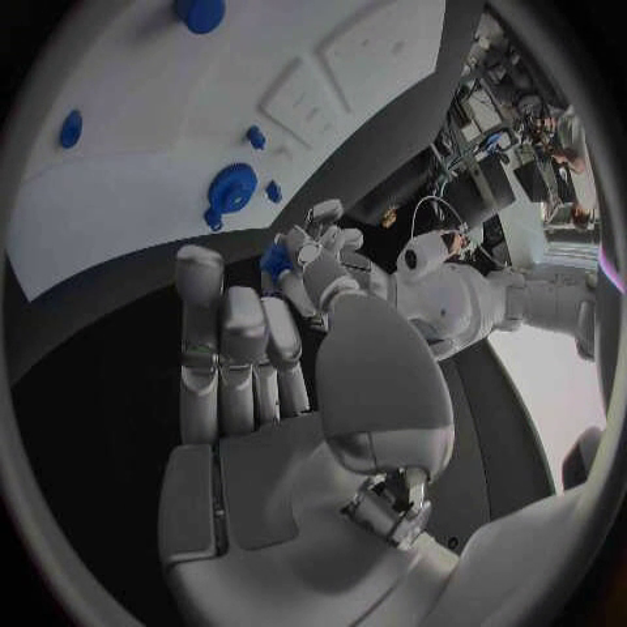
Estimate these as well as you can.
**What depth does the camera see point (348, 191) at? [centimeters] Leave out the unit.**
46.3

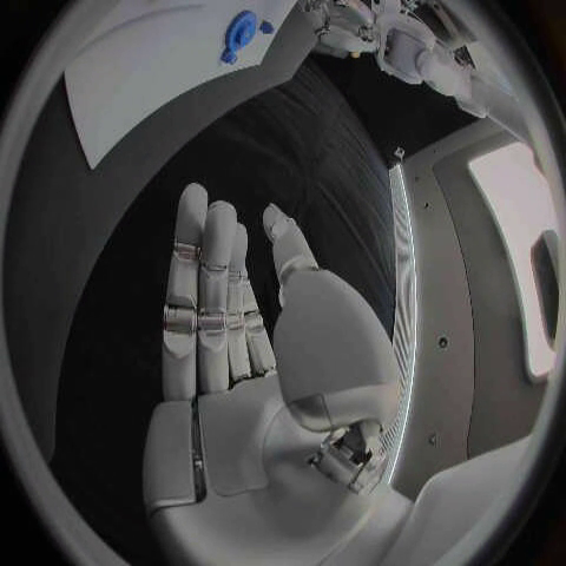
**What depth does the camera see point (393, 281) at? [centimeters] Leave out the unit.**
123.9

